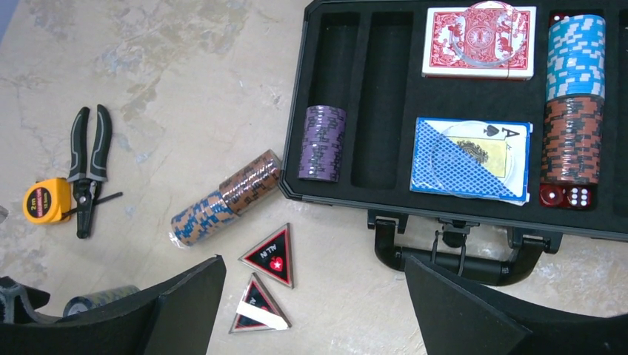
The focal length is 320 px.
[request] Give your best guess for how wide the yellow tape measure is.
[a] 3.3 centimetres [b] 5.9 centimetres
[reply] [b]
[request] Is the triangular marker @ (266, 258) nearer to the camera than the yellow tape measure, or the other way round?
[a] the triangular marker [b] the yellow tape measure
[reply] [a]
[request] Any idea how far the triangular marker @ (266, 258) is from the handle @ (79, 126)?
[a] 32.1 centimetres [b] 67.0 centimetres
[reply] [a]
